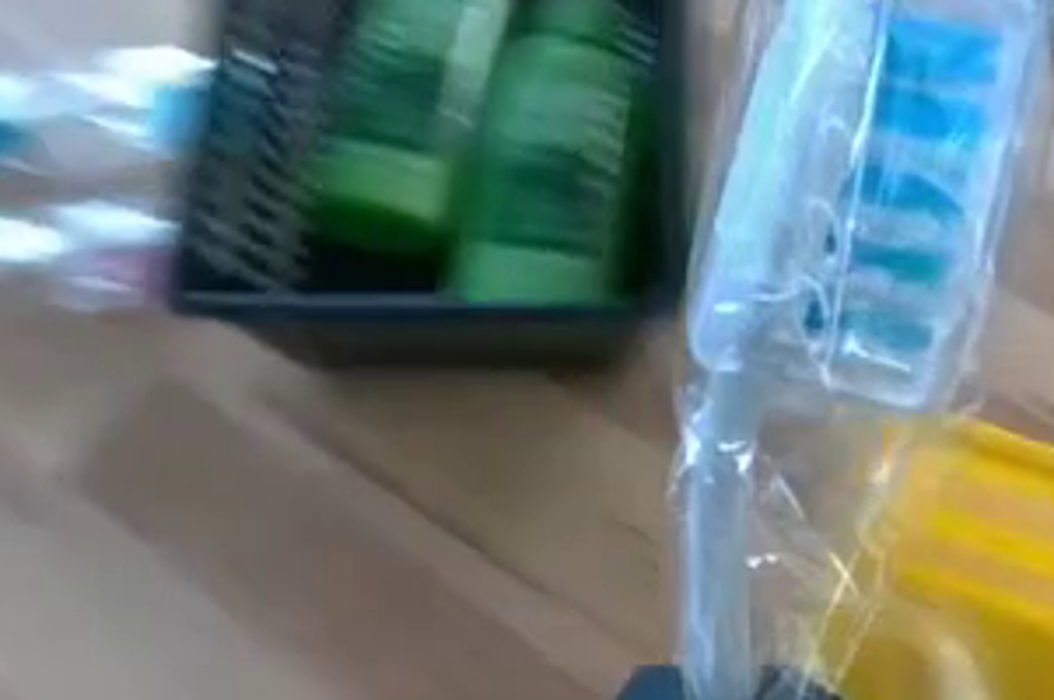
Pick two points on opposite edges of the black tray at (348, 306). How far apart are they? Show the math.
True span ≈ 11.0 cm
Edge pixels: (204, 122), (688, 122)
Span in the image = 688 − 204 = 484 px
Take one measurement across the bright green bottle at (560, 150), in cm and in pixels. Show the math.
True span ≈ 3.8 cm
Edge pixels: (479, 134), (630, 165)
Span in the image = √((630 − 479)² + (165 − 134)²) = 154 px
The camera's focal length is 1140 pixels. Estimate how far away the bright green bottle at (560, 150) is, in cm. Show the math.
Distance = focal length × true span / span in the image = 1140 × 3.8 / 154 = 28.1 cm
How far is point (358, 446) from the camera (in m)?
0.281
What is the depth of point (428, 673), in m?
0.261
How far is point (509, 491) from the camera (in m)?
0.276
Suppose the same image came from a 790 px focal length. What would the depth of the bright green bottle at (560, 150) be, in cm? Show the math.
Distance = focal length × true span / span in the image = 790 × 3.8 / 154 = 19.5 cm
